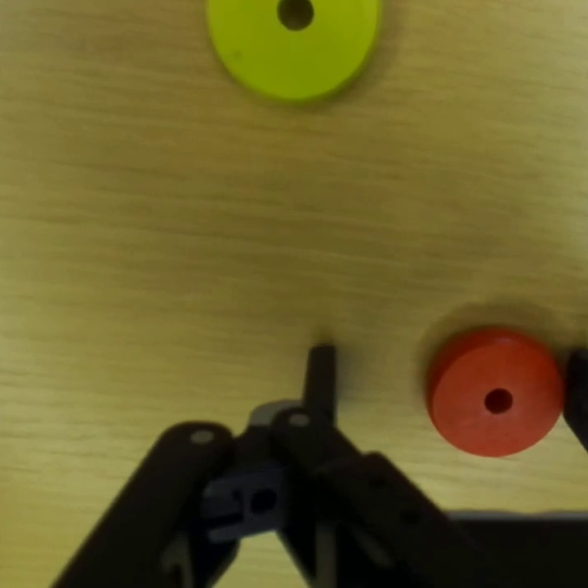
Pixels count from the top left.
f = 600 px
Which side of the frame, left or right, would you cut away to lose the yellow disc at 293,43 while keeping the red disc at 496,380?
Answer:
left
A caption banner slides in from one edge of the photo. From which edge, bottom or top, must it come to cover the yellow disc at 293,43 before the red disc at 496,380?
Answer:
top
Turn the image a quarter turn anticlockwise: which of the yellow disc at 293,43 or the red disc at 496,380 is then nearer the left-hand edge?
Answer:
the yellow disc
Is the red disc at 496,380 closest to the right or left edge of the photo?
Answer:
right
